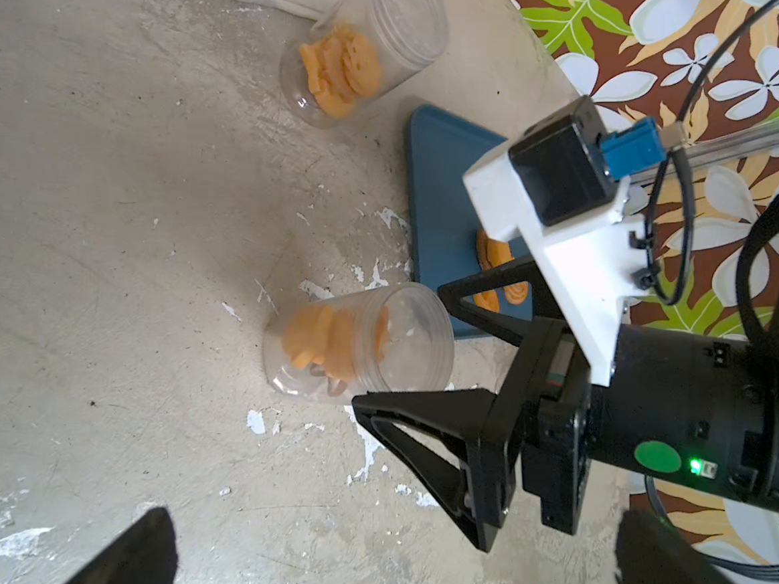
Query: which direction should the robot hand go, and how much, to face the jar seen at (381, 37) straight on
Use cm. Format: JSON Use signs: + is left and up.
Result: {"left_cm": 1.0, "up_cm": 8.9}
Query: Along the approach axis only, how far from the fingertips to the jar seen at (381, 37), in cm? Format: JSON
Result: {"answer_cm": 24.4}
